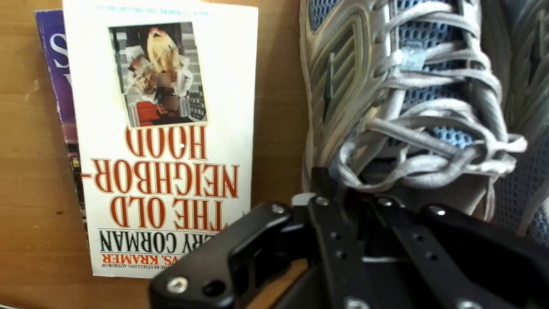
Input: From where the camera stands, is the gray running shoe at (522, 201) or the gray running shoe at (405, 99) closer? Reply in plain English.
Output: From the camera's viewpoint, the closer of the gray running shoe at (522, 201) and the gray running shoe at (405, 99) is the gray running shoe at (405, 99).
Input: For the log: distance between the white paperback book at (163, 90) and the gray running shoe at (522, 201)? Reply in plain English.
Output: The real-world distance between the white paperback book at (163, 90) and the gray running shoe at (522, 201) is approximately 0.217m.
